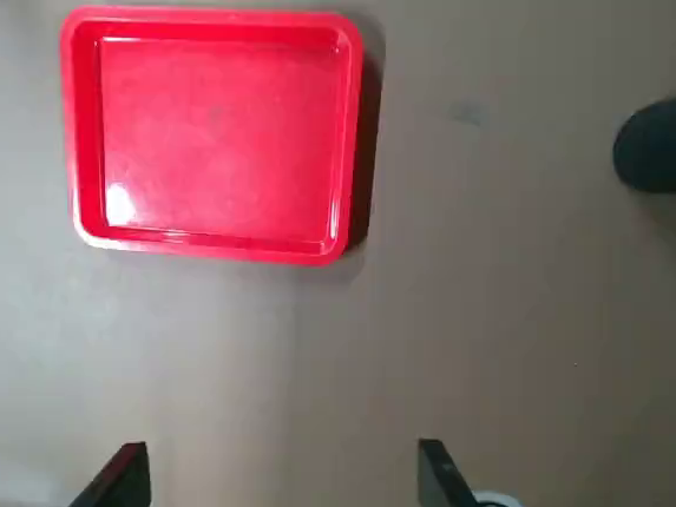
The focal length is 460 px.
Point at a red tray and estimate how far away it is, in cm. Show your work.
Location: (211, 118)
Endpoints: (65, 127), (354, 140)
Apparent span = sqrt((354 - 65)^2 + (140 - 127)^2) = 289 px
Physical span ≈ 32.8 cm
Distance from the camera = focal length * physical span / apparent span = 460 * 32.8 / 289 = 52.2 cm
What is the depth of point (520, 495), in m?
0.594
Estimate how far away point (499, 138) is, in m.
0.497
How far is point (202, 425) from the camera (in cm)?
62.1
